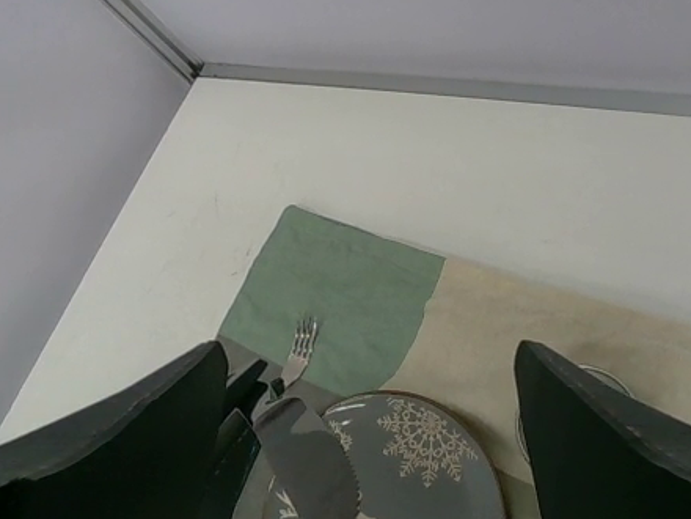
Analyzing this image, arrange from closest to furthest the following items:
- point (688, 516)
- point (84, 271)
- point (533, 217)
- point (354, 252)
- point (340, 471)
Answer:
point (688, 516) → point (340, 471) → point (533, 217) → point (354, 252) → point (84, 271)

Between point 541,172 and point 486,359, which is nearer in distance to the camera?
point 486,359

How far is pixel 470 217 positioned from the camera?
22.45 inches

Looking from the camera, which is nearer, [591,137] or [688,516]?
[688,516]

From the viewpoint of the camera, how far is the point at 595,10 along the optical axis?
49.6 cm

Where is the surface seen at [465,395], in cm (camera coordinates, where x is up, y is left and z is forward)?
(-11.0, -9.8, 48.8)

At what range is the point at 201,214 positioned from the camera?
77.0 cm

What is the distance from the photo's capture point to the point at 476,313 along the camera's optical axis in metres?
0.51

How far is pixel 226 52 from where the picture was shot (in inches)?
34.68

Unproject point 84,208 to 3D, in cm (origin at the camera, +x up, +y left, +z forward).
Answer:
(7.1, 37.1, 89.0)

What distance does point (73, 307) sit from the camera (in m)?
0.82

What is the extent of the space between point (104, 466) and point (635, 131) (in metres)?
0.55

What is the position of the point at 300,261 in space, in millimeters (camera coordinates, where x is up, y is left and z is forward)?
(-3, 46, 644)

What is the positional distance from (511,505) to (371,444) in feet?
0.42

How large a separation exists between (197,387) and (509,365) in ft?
1.28

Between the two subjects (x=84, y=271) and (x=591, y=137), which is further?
(x=84, y=271)

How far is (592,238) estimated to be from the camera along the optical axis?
1.647 ft

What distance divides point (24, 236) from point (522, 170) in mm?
653

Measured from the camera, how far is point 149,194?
0.84m

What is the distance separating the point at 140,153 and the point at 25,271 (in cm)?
23.5

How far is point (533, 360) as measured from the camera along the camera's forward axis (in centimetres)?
13.3

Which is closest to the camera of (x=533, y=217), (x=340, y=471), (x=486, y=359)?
(x=340, y=471)

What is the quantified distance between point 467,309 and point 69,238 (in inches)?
24.29
